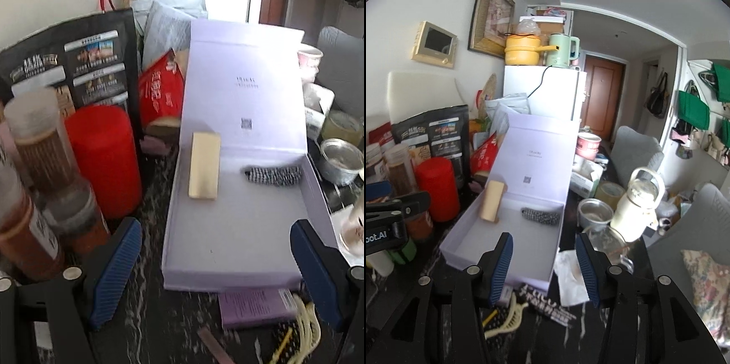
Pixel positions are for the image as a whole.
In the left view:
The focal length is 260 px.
Operator: How long is it, the gold bar at (204, 165) (metres)?
Robot: about 0.103 m
Operator: Distance of the red canister at (105, 158) from the lens (metres)?
Robot: about 0.295 m
Operator: Quick check: width of the gold bar at (204, 165) (metres)?
Robot: about 0.044 m
Operator: Estimate the distance that separates the cluttered dark table at (155, 351) and the red canister at (105, 158). Use metres.
Robot: about 0.241 m
